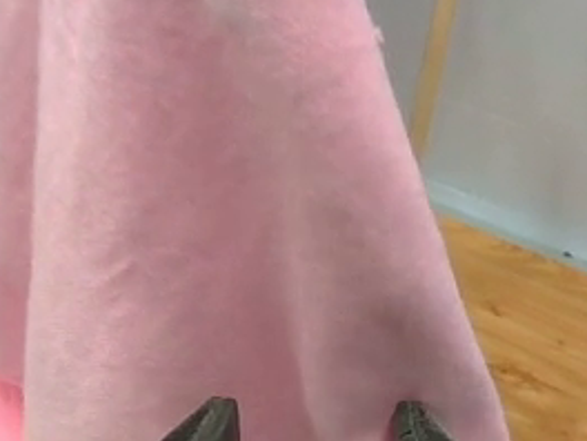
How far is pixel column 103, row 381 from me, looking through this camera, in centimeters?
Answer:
16.7 cm
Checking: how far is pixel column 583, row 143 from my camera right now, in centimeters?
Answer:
69.9 cm
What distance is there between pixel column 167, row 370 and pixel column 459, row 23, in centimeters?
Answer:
59.2 cm
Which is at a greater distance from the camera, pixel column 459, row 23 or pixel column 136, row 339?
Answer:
pixel column 459, row 23
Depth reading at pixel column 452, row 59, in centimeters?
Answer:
72.1 cm
